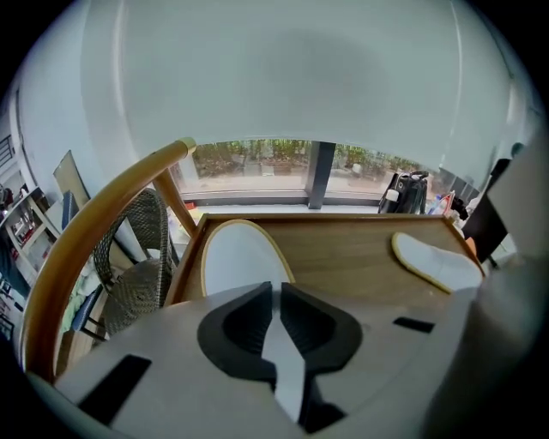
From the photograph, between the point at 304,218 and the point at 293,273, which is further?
the point at 304,218

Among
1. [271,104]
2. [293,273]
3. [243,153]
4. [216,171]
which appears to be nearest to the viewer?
[293,273]

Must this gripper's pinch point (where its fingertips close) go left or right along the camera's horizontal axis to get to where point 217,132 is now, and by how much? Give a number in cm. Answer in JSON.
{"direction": "left", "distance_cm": 22.5}

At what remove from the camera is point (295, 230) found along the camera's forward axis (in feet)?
0.68

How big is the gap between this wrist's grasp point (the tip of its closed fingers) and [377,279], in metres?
0.14

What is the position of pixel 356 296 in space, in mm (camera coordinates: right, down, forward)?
(101, 95, 130)

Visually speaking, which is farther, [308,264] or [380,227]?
[380,227]

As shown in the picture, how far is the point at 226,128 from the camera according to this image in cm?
40.9

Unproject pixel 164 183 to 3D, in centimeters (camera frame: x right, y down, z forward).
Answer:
(-14.3, -4.7, 13.5)

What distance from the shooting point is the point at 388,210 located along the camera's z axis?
0.60m

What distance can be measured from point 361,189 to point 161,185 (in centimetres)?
104.3

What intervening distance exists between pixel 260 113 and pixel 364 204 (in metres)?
0.79

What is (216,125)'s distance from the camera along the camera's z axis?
0.40m

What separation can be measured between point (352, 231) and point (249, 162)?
0.72m

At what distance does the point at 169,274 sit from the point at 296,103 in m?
0.65

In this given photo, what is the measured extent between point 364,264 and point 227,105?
1.932 feet

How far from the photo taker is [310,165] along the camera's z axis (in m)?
0.61

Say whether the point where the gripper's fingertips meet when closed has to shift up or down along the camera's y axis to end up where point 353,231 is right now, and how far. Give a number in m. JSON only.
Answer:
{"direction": "up", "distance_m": 0.033}

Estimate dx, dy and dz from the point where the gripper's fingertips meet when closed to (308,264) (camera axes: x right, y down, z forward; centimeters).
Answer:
(3.7, 0.7, 5.5)

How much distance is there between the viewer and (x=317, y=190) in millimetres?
642

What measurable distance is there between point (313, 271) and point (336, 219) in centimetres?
11.1

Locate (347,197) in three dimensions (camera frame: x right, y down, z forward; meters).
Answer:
(0.454, -0.135, 0.735)

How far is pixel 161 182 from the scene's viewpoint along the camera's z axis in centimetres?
13.1

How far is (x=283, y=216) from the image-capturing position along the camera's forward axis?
8.62 inches

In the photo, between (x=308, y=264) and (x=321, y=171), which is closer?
(x=308, y=264)

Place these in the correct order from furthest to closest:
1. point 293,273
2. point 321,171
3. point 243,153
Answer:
point 243,153 → point 321,171 → point 293,273

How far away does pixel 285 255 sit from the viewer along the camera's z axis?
17.5cm
